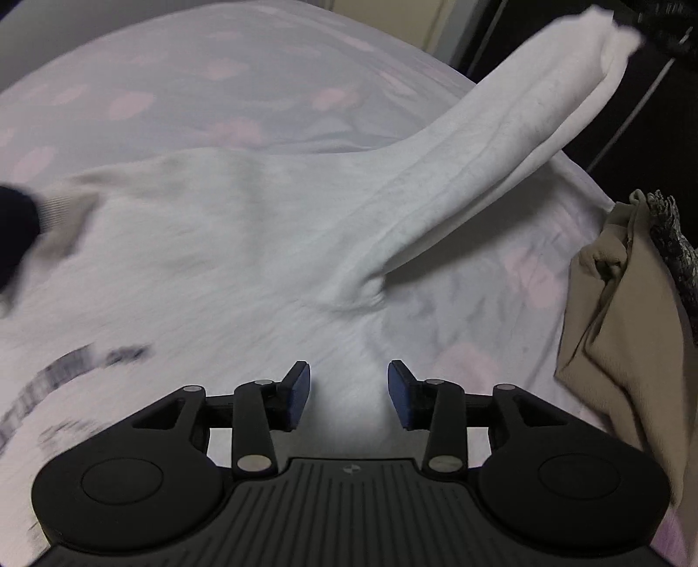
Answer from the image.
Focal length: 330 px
Query: Range to the spot at pixel (124, 307)? Answer in centimetres. Return JSON.
Result: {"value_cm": 18.1}
Query: Distance from the spot at pixel (498, 475) to the spot at pixel (574, 155)? Answer in centimetres. Return JSON.
Result: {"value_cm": 160.7}
Query: Quick one: depth of the spot at pixel (498, 475)? Answer in centimetres. Return JSON.
Result: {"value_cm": 5.4}
Query: I want to know how far the spot at pixel (367, 270) is from the camera. Answer in centimetres. Return JSON.
Result: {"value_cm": 22.8}
Query: what depth is the spot at pixel (288, 21) at
Answer in centimetres. Return JSON.
Result: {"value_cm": 53.5}
Query: Which lies at a shorter distance from the camera: the spot at pixel (180, 369) or the spot at pixel (574, 155)? Return JSON.
Result: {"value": "spot at pixel (180, 369)"}
Query: how far away is the spot at pixel (180, 369) from the spot at pixel (367, 270)
Answer in centimetres. Return JSON.
Result: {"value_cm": 14.1}
